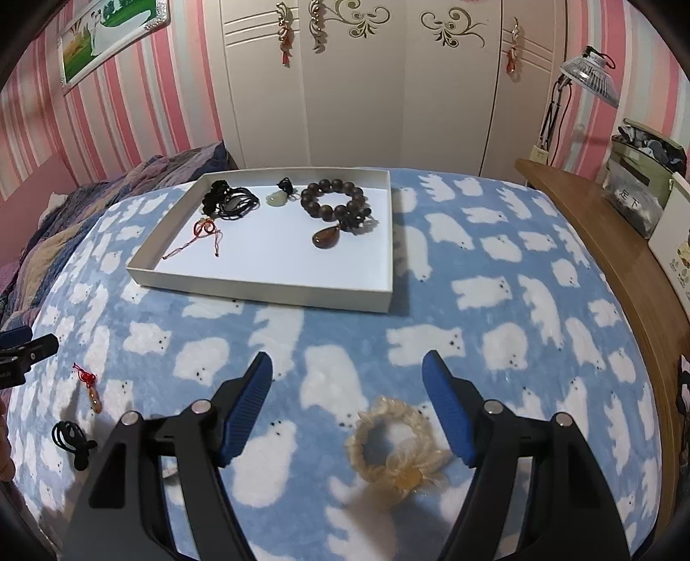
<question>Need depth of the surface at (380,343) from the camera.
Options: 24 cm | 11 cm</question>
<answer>24 cm</answer>
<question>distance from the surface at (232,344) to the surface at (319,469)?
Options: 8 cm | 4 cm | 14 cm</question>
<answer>14 cm</answer>
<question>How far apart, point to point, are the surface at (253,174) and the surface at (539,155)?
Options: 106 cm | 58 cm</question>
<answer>106 cm</answer>
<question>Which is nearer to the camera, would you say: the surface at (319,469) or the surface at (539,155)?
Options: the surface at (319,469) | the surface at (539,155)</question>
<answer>the surface at (319,469)</answer>
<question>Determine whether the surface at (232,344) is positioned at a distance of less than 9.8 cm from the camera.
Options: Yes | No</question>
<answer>No</answer>
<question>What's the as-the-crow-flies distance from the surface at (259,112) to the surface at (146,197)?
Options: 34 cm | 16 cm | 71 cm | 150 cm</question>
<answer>71 cm</answer>
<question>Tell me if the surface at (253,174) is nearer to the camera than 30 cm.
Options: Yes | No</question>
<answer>No</answer>
